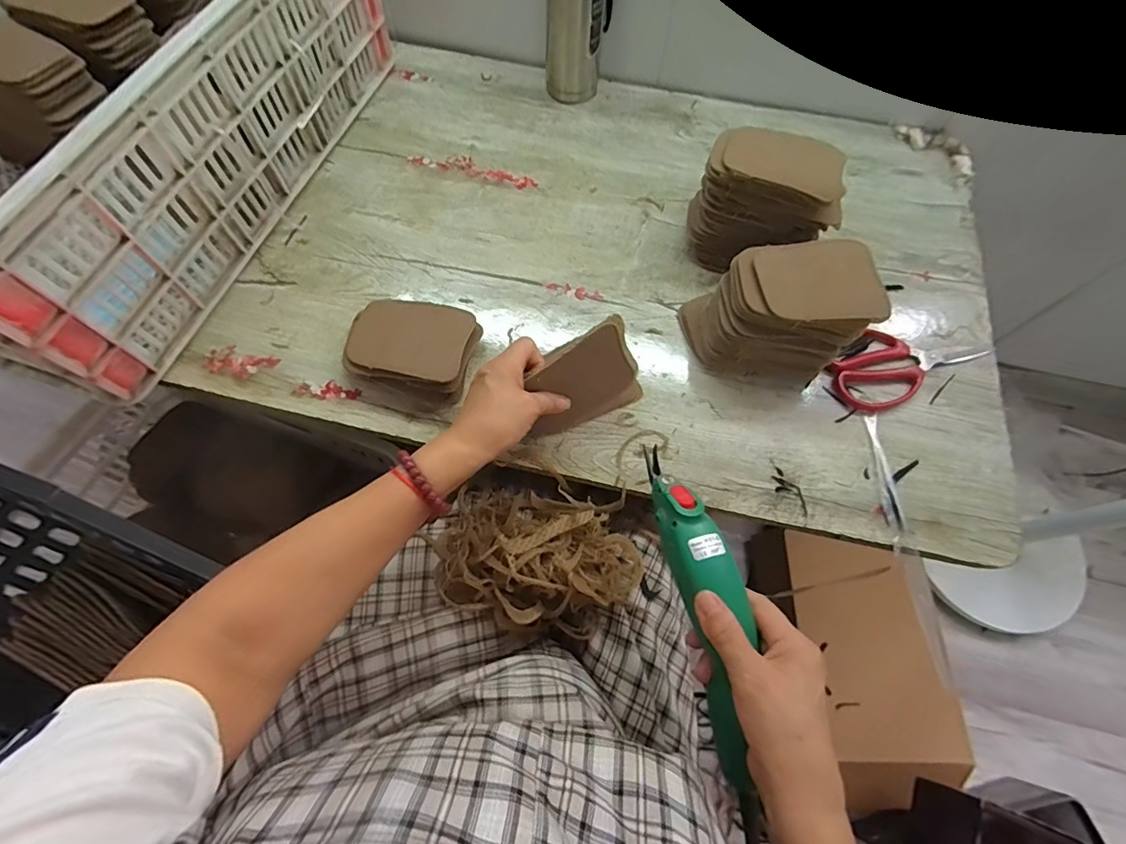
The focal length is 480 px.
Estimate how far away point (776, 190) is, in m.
0.49
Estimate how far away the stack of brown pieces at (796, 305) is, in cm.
48.9
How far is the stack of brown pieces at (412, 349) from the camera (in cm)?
48.9
